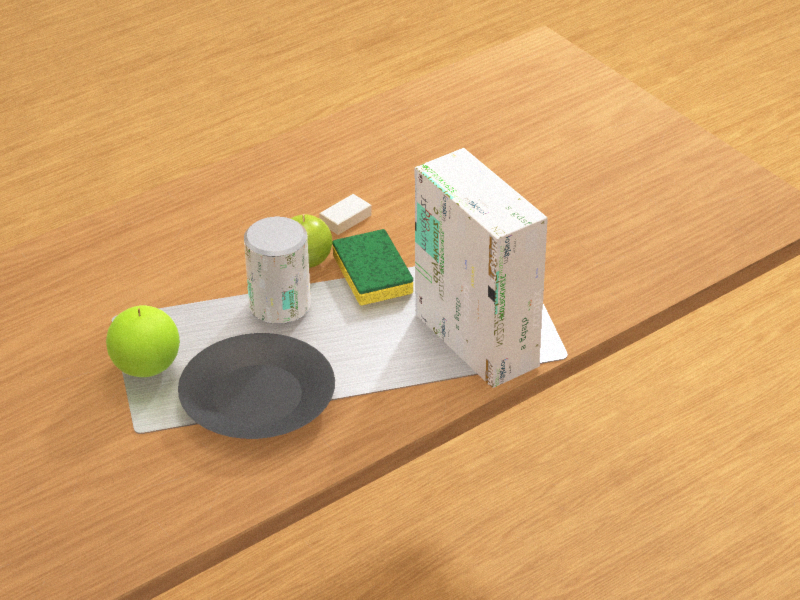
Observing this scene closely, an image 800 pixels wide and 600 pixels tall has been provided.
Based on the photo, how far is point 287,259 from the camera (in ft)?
7.085

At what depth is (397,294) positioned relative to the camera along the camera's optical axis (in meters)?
2.254

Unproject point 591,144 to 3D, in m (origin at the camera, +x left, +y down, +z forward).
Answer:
(-0.256, -0.208, 2.506)

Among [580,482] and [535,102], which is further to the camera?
[580,482]

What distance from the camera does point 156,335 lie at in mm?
2107

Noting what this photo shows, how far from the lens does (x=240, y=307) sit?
7.373 feet

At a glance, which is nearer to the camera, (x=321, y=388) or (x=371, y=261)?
(x=321, y=388)

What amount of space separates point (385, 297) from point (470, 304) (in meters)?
0.177

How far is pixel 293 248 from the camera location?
215.9cm

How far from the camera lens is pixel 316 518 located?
2.927 metres

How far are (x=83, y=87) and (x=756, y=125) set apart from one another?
1.378 meters

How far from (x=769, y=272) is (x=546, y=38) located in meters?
0.879

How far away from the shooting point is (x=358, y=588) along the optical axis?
281.5 cm

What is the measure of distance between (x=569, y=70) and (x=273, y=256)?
26.93 inches

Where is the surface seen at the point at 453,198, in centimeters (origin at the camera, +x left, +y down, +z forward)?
(-5.9, -11.1, 204.9)

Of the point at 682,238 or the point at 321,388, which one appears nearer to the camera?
the point at 321,388

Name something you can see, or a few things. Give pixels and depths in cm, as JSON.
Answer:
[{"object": "block", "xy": [346, 214], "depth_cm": 236.1}, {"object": "sponge", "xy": [372, 267], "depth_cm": 226.6}]

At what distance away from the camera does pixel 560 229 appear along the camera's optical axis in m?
2.364
